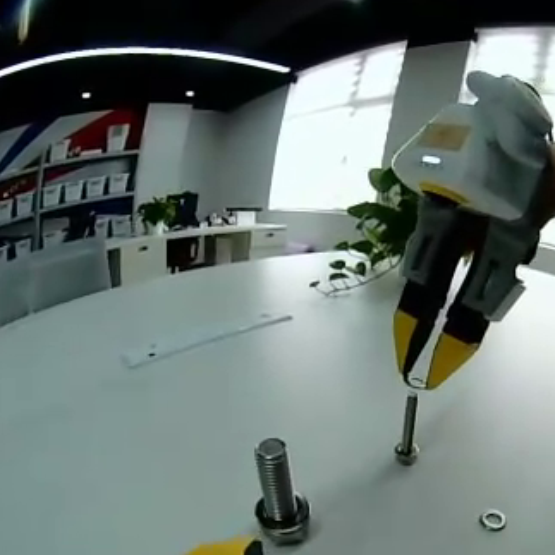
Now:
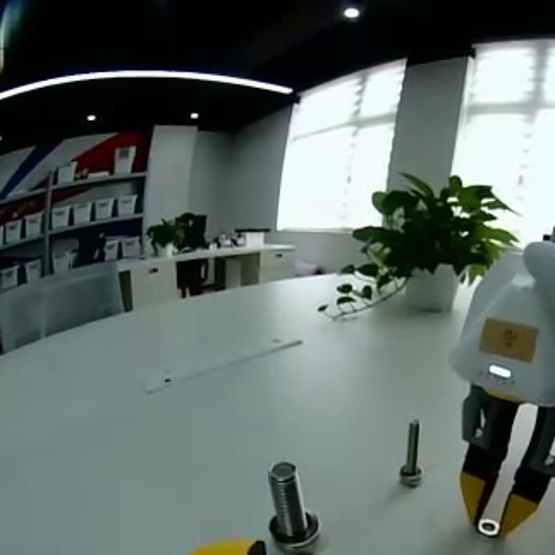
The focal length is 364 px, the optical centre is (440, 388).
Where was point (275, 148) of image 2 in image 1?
[270, 127]
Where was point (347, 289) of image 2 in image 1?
[340, 265]
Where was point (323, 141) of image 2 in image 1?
[320, 121]
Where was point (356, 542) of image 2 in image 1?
[350, 527]
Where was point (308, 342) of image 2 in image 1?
[298, 318]
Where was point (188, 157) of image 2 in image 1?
[181, 135]
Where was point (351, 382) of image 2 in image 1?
[343, 358]
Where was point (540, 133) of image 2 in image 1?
hidden
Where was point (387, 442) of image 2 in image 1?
[382, 418]
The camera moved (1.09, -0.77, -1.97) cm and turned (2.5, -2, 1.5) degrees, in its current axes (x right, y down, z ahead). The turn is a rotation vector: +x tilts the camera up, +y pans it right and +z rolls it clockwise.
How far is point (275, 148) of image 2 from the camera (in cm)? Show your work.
In image 1: (270, 127)
Lens distortion: too large to triangulate
Depth by eye: about 369.7 cm
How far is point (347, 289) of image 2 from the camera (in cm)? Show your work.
In image 1: (340, 265)
Lens distortion: too large to triangulate
Depth by eye: about 80.1 cm
